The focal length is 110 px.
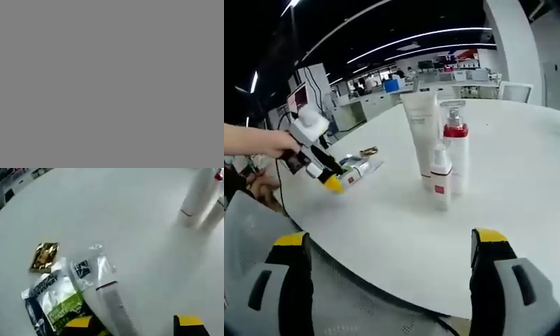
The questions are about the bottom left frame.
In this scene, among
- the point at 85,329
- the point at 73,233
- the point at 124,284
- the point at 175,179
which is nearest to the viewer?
the point at 85,329

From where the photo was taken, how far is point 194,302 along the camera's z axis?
0.127m

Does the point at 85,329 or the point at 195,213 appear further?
the point at 195,213

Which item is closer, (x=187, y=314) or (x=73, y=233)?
(x=187, y=314)

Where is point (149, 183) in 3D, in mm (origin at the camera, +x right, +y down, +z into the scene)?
(104, -218, 300)

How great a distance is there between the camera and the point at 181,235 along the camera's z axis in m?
0.190

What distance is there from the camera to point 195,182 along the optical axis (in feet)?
0.382

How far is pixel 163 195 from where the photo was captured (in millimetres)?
263

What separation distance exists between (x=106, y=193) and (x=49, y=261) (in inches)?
8.46

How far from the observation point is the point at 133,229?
8.02 inches

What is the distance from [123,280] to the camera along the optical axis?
159 mm

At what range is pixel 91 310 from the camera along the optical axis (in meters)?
0.140

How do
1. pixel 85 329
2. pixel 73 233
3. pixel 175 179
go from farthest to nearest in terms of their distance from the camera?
pixel 175 179 > pixel 73 233 > pixel 85 329

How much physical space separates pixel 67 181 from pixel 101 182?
0.561 feet

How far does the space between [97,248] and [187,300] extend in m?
0.166

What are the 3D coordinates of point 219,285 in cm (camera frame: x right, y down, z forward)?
(19.0, 5.3, 13.0)

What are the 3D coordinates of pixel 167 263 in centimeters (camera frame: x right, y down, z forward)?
(8.6, 1.6, 16.5)

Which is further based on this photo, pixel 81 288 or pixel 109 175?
pixel 109 175

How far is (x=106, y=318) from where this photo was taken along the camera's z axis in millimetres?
134

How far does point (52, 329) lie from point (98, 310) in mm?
83

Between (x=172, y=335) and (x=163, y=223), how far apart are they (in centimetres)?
20.0

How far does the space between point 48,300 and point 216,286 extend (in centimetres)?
28.7

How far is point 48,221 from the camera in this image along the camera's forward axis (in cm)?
25.0
